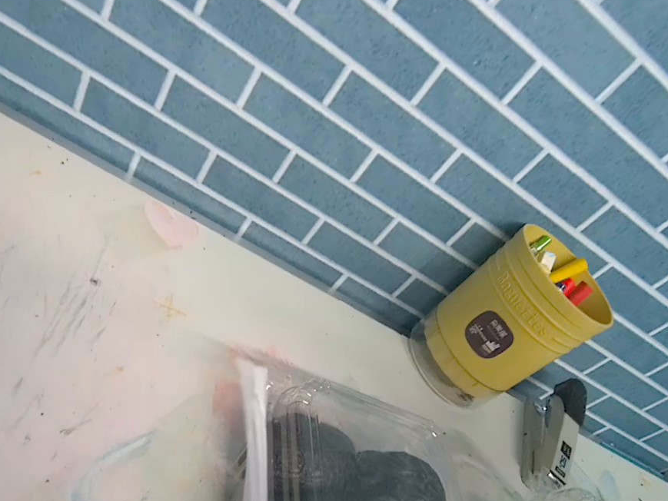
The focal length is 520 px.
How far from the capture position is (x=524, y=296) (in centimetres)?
50.4

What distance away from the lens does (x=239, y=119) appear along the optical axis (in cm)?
47.2

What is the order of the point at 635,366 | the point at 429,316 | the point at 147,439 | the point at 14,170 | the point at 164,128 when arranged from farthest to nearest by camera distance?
the point at 635,366 → the point at 429,316 → the point at 164,128 → the point at 14,170 → the point at 147,439

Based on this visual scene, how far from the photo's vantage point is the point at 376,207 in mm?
534

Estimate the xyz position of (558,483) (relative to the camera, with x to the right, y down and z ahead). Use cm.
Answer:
(23.1, 23.1, 54.7)

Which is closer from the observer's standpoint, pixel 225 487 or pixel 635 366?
pixel 225 487

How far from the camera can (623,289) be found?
0.62m

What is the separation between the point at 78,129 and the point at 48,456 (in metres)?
0.29

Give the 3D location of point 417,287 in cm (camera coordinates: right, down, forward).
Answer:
(8.8, 4.4, 59.6)

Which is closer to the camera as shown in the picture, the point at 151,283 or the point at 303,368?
the point at 151,283

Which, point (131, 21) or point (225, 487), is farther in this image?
point (131, 21)

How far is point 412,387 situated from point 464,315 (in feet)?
0.28

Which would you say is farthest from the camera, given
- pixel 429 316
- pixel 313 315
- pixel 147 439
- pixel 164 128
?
pixel 429 316

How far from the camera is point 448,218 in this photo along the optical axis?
0.55 m

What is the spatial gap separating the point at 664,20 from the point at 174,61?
37.2 cm

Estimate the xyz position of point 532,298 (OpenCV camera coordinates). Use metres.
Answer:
(0.176, 0.046, 0.501)

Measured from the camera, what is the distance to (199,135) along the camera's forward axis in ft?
1.56

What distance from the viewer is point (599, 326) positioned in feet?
1.65

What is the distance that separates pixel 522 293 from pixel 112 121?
0.40 meters

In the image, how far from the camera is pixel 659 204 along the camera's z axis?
0.56 metres

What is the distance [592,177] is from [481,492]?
29.6 cm

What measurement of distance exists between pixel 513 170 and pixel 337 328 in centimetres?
21.0

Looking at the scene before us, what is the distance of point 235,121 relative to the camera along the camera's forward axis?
472mm
